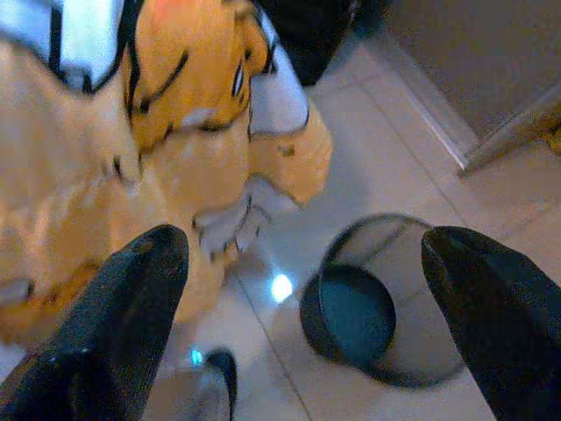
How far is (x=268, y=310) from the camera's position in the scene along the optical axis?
0.711m

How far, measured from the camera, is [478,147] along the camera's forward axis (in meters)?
0.859

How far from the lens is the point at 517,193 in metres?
0.870

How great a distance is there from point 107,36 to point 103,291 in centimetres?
18.7

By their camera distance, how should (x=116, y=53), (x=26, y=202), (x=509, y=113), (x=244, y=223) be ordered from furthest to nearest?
1. (x=509, y=113)
2. (x=244, y=223)
3. (x=26, y=202)
4. (x=116, y=53)

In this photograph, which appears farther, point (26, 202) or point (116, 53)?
point (26, 202)

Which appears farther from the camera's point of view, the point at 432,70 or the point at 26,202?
the point at 432,70

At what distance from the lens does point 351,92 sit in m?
0.913

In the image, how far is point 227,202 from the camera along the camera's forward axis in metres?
0.424

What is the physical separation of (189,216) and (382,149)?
630 mm

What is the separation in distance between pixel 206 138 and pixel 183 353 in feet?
1.645

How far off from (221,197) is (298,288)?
1.285ft

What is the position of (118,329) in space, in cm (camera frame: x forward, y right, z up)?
(6.1, -2.7, -2.1)

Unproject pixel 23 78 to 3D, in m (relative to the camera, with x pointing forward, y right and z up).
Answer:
(0.189, -0.136, 0.068)

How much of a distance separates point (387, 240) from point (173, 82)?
1.605ft

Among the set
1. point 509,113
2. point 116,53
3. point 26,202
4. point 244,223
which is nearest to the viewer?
point 116,53

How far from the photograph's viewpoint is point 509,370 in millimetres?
68

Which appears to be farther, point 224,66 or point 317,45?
point 317,45

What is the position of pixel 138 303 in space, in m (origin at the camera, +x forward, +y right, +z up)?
(0.068, -0.027, -0.018)

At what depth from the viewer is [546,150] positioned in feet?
3.018

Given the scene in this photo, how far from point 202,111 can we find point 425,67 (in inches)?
31.86

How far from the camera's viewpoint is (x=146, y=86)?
9.14 inches

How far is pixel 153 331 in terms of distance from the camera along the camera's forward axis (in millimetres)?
77
